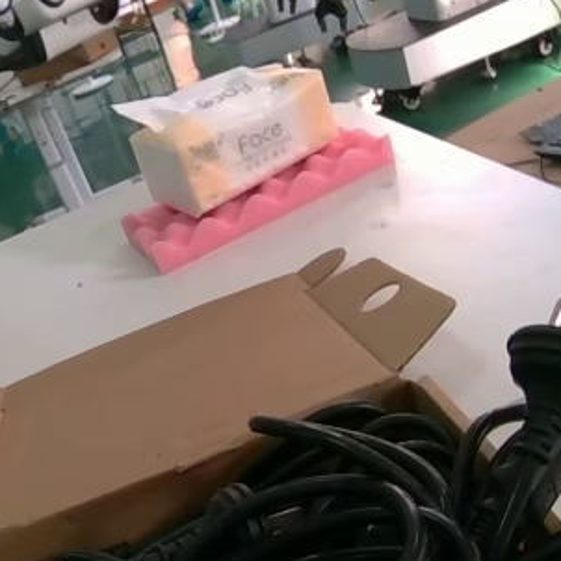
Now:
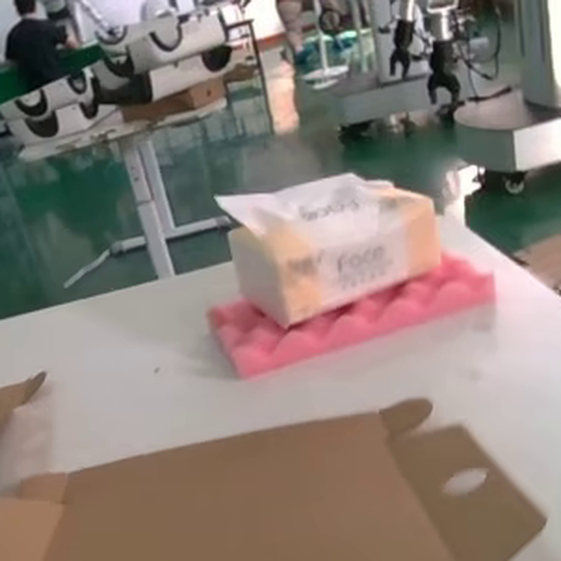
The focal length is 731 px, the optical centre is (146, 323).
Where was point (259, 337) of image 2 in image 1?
[174, 230]
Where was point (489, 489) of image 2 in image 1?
[402, 295]
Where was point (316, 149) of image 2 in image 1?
hidden
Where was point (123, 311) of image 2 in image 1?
[41, 243]
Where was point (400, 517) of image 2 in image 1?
[323, 341]
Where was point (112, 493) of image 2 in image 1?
[48, 391]
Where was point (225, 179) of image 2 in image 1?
hidden
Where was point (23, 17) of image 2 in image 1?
out of view
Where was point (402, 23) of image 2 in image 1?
out of view
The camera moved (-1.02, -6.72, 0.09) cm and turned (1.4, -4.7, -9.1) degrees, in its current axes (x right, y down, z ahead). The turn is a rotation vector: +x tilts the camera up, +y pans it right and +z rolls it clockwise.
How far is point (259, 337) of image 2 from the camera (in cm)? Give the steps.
In image 1: (174, 230)
Lens distortion: small
With the camera's turn undone = (174, 230) rotated by (-1.4, 4.7, 9.1) degrees = (247, 258)
Disparity in y = 258 - 337 = -79 px
Pixels from centre = 258 - 323 = -65 px
Depth = (focal length * move down - pixels from centre * move ahead) / disparity = (731 * (-6.72) - (-65) * 0.09) / (-79) = (-4912.32 - (-5.85)) / (-79) = -4906.47 / (-79) = 62.1 cm
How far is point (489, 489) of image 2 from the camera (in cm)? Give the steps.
In image 1: (402, 295)
Lens distortion: small
With the camera's turn undone = (402, 295) rotated by (-1.4, 4.7, 9.1) degrees = (471, 359)
Disparity in y = 359 - 489 = -130 px
Pixels from centre = 359 - 323 = 36 px
Depth = (focal length * move down - pixels from centre * move ahead) / disparity = (731 * (-6.72) - 36 * 0.09) / (-130) = (-4912.32 - 3.24) / (-130) = -4915.56 / (-130) = 37.8 cm
